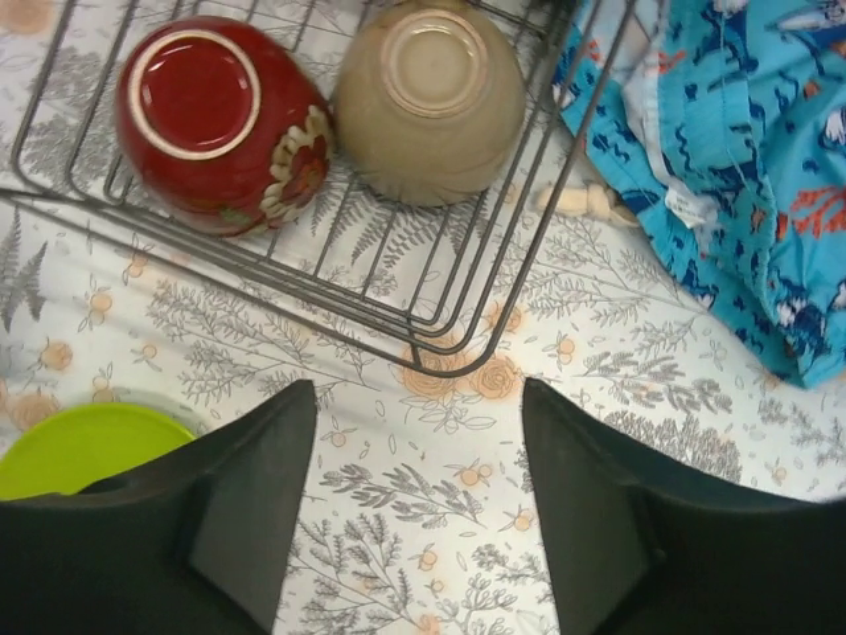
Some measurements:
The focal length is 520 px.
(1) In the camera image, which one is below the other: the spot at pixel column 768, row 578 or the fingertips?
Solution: The spot at pixel column 768, row 578 appears below the fingertips in the camera image.
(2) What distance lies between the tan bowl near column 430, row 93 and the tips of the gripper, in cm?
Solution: About 16 cm from the tan bowl near column 430, row 93.
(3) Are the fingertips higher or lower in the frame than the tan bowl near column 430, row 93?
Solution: The fingertips are lower in the frame.
